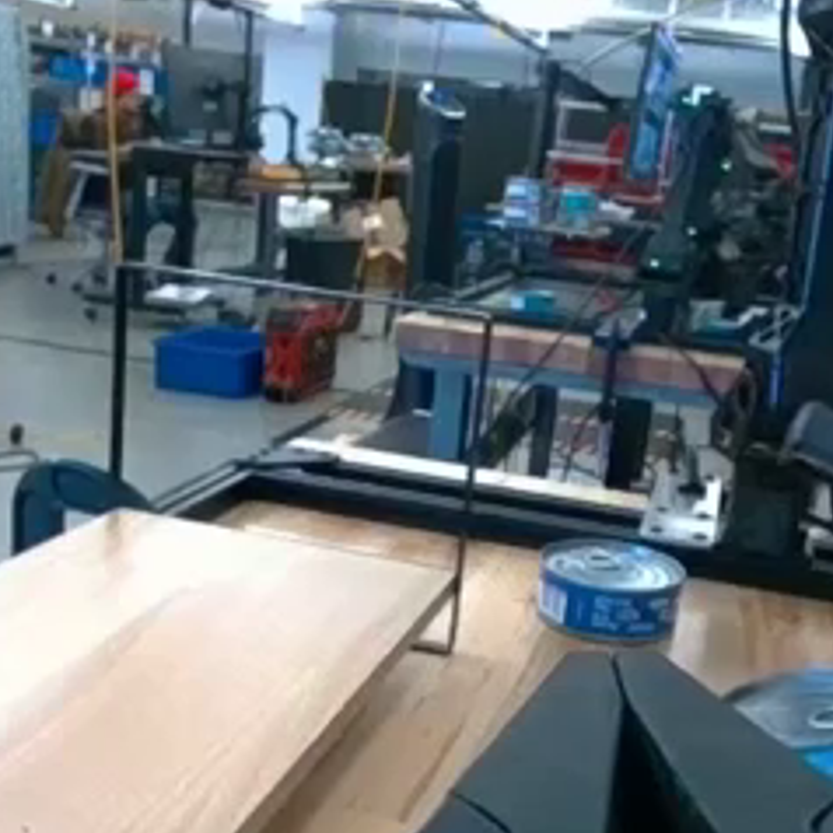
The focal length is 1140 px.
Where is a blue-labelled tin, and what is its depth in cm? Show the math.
Location: (607, 593)
Opposite edges: (540, 582), (675, 599)
Size in pixels = √((675 - 540)² + (599 - 582)²) = 136 px
Real size ≈ 7.8 cm
Depth = focal length × real size / size in pixels = 1140 × 7.8 / 136 = 65.4 cm
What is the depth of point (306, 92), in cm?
400.2
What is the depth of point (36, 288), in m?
4.791
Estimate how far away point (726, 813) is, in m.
0.072
